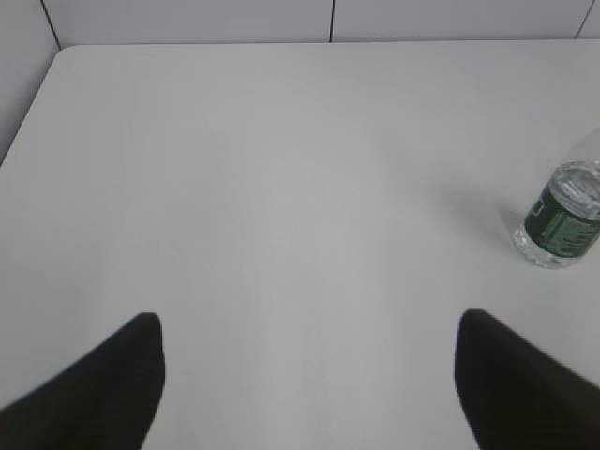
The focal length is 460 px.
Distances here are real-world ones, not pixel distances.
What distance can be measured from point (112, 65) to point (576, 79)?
0.66 m

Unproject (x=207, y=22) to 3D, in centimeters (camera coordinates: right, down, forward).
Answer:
(-13.8, -28.1, 69.6)

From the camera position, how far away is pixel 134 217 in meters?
0.47

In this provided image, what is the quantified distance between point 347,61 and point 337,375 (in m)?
0.48

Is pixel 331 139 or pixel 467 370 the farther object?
pixel 331 139

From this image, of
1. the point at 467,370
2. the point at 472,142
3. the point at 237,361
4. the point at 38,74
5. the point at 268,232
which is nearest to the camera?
the point at 467,370

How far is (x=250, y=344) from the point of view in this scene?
378 millimetres

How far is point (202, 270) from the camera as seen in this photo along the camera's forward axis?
0.43 meters

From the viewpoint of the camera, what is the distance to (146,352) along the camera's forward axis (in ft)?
0.34

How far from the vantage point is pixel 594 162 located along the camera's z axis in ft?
1.24

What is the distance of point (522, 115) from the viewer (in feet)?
1.96

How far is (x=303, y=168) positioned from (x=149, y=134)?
0.19m

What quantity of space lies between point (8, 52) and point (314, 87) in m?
0.39

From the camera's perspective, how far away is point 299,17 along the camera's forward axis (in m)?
0.70

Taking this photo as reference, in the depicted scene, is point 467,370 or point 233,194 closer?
point 467,370

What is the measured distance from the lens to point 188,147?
1.787ft

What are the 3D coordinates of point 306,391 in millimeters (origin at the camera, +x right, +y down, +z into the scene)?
(5, 138, 353)

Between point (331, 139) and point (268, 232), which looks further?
point (331, 139)

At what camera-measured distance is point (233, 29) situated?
0.70 meters

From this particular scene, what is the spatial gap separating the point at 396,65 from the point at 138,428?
66.0 cm

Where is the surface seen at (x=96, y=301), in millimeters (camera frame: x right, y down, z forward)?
(-177, 79, 403)

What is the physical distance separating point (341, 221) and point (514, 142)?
252 millimetres

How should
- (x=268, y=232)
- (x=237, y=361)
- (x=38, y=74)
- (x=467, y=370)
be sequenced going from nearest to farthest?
(x=467, y=370), (x=237, y=361), (x=268, y=232), (x=38, y=74)
